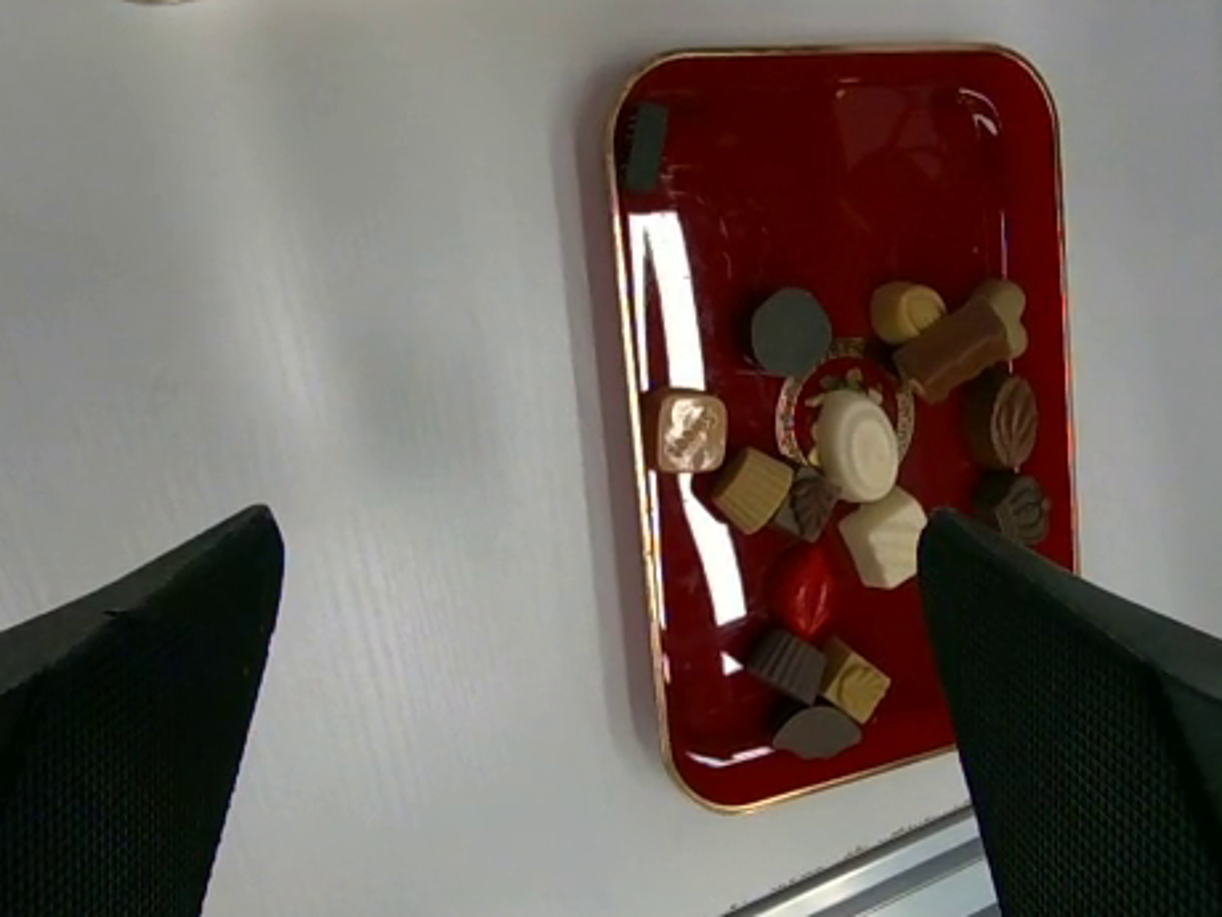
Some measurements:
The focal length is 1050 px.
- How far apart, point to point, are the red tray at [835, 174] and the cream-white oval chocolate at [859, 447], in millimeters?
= 91
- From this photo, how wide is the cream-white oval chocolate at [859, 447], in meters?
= 0.027
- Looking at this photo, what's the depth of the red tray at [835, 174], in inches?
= 13.7
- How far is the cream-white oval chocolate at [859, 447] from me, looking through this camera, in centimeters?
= 34.6
